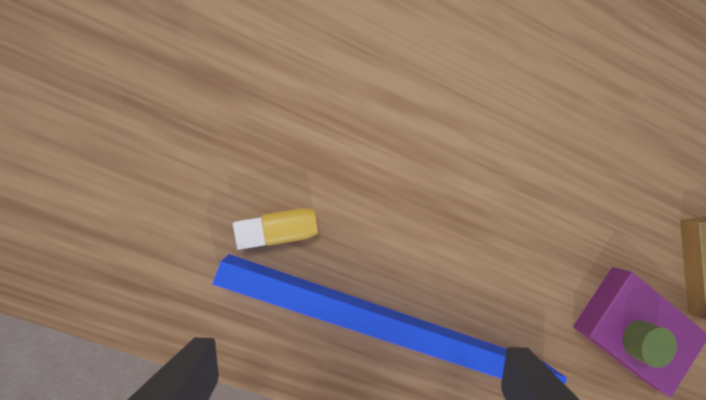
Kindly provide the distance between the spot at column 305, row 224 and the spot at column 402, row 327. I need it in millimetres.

75 millimetres

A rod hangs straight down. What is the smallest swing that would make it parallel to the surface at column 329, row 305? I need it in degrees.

90 degrees

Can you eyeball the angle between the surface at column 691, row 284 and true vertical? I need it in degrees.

0 degrees

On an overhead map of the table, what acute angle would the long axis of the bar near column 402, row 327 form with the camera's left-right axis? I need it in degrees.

21 degrees

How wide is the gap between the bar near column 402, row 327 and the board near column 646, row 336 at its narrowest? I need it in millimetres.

29 millimetres

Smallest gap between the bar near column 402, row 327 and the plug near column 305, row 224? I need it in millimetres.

7 millimetres

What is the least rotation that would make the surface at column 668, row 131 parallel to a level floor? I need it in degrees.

0 degrees

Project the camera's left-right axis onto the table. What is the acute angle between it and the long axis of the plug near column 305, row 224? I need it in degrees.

9 degrees

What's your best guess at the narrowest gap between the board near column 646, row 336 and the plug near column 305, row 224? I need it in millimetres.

174 millimetres

